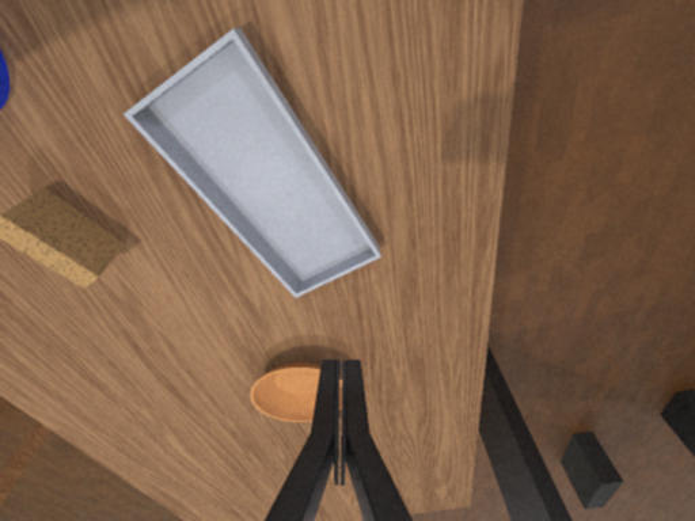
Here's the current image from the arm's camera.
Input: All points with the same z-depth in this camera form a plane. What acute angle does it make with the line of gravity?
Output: approx. 53 degrees
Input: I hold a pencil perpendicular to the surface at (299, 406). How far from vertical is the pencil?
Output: approx. 43 degrees
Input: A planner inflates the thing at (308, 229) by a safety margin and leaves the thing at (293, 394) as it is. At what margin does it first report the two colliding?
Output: approx. 0.098 m
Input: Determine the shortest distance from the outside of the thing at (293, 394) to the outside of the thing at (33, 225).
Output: approx. 0.198 m
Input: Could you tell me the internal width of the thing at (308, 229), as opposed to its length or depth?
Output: approx. 0.089 m
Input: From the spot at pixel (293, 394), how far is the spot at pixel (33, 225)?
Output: approx. 0.336 m
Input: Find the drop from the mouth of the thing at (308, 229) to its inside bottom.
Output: approx. 0.016 m
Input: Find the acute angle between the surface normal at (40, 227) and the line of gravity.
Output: approx. 90 degrees
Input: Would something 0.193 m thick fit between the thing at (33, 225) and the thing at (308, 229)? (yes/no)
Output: no
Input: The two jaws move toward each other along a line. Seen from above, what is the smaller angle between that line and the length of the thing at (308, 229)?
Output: approx. 59 degrees
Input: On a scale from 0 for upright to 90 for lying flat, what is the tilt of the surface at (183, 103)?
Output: approx. 90 degrees
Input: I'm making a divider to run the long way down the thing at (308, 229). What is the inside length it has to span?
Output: approx. 0.195 m
